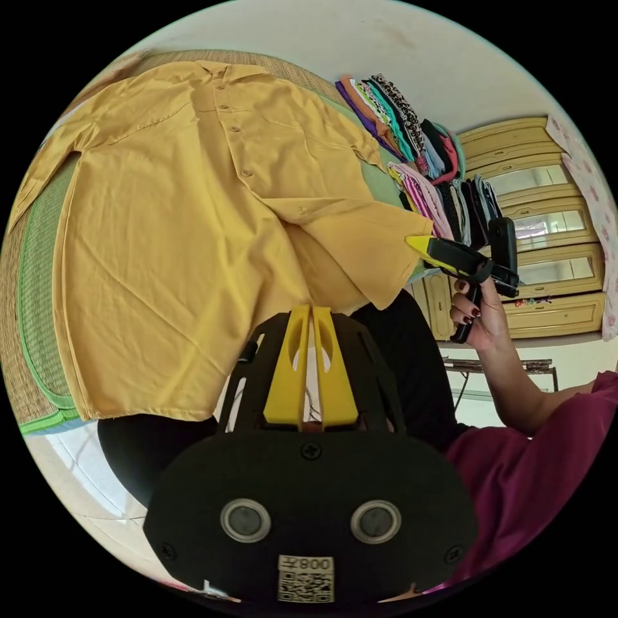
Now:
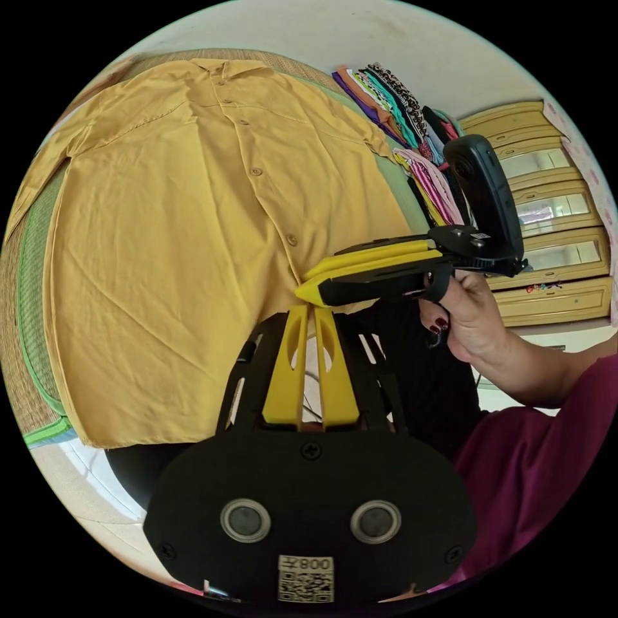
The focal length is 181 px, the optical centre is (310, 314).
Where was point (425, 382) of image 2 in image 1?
[402, 391]
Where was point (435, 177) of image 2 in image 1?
[427, 193]
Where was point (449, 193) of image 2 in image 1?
[440, 209]
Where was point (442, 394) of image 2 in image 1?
[419, 403]
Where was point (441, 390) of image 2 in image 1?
[418, 399]
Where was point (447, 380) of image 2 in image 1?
[424, 390]
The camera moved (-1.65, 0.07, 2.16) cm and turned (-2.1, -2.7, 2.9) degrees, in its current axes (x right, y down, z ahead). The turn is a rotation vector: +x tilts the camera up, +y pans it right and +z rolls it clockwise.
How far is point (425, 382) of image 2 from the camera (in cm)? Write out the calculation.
In image 1: (402, 391)
Lens distortion: too large to triangulate
Depth by eye ~ 32.7 cm
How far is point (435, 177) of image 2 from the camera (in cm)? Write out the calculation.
In image 1: (427, 193)
Lens distortion: too large to triangulate
Depth by eye ~ 45.7 cm
